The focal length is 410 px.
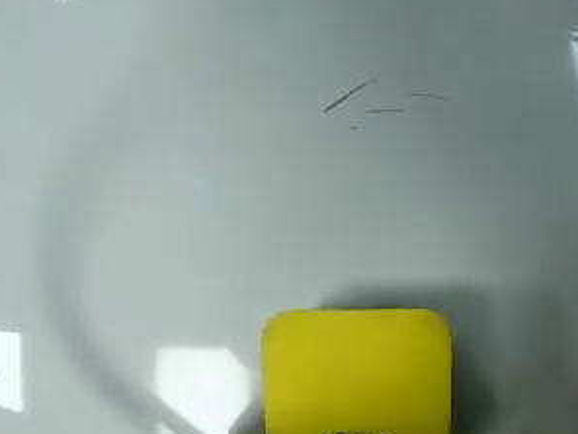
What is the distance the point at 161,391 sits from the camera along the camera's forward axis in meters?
0.14

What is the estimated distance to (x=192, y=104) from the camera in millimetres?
159

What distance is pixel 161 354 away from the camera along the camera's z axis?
138 mm

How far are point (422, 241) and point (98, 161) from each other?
136 millimetres

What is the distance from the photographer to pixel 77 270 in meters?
0.16

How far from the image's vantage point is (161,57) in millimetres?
171

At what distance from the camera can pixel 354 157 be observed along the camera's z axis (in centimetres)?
13.7

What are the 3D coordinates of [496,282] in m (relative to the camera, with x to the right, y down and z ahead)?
(0.065, 0.019, 0.116)

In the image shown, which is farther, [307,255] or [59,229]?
[59,229]

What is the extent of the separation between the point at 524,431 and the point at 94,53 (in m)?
0.25

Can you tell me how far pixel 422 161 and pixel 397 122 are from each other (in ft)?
0.06

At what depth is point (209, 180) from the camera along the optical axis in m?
0.15

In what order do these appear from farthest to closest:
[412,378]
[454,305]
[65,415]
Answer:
1. [65,415]
2. [454,305]
3. [412,378]

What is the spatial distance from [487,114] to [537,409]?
10.2 centimetres

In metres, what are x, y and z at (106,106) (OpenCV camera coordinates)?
(-0.085, -0.052, 0.172)

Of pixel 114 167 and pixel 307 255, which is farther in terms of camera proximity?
pixel 114 167

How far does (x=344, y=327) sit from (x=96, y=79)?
16.6cm

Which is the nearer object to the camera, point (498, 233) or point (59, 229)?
point (498, 233)

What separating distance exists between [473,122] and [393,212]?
0.04 m

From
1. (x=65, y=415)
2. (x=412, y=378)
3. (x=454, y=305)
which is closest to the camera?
(x=412, y=378)

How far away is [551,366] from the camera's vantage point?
10.5 centimetres

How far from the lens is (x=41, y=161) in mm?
177

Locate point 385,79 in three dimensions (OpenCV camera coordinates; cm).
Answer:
(3.3, -5.1, 14.1)
